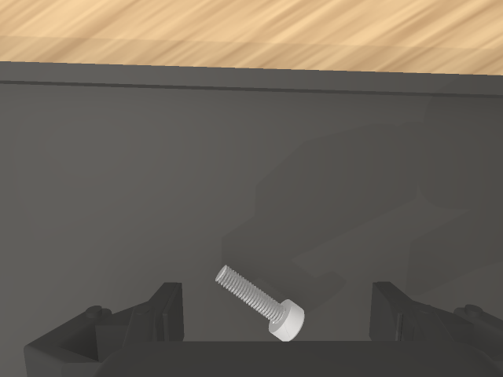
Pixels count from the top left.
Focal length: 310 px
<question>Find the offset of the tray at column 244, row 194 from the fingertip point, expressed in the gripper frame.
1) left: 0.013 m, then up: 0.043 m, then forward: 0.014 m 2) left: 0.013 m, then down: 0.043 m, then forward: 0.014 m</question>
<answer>1</answer>
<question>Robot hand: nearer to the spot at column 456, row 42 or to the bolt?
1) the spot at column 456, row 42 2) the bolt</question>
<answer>2</answer>
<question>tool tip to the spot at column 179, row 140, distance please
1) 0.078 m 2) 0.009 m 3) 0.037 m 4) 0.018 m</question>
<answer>1</answer>
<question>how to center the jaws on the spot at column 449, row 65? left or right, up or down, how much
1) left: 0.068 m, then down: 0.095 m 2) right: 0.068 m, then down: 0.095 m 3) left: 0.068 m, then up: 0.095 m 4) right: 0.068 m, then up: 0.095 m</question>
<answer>4</answer>
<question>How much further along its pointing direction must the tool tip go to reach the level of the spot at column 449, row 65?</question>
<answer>0.017 m</answer>
